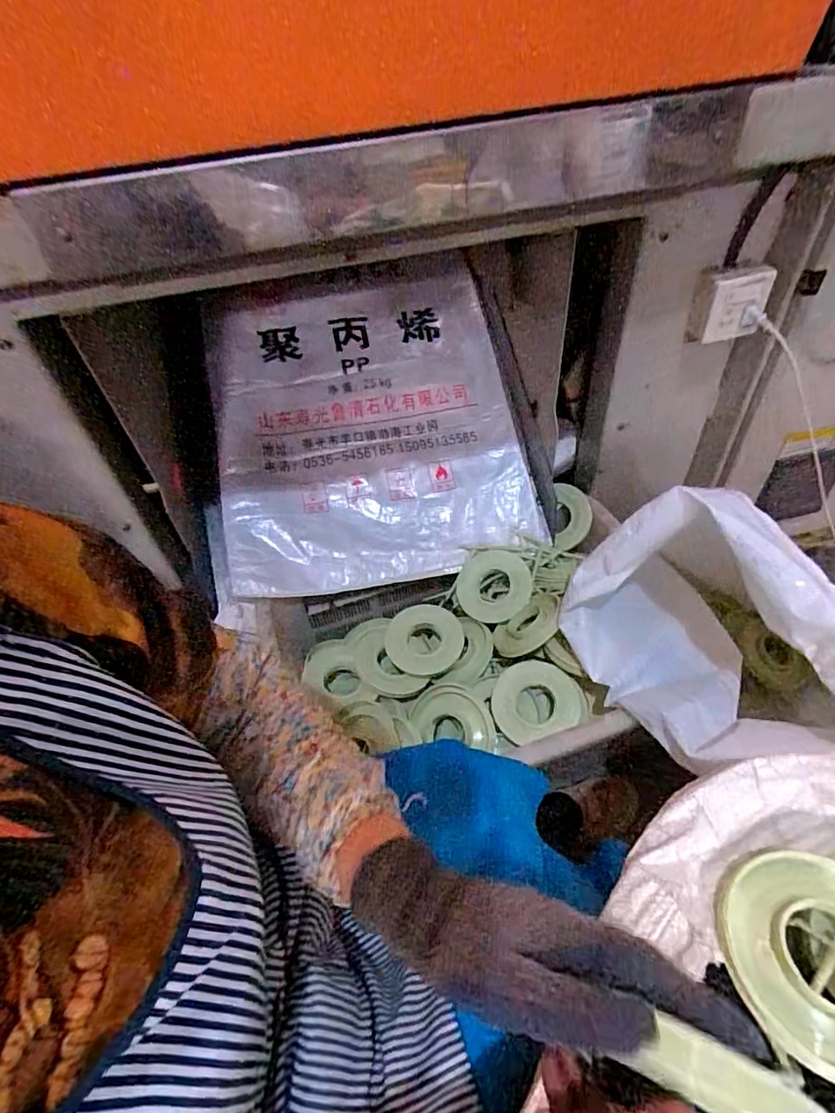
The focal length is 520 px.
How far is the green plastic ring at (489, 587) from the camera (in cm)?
92.3
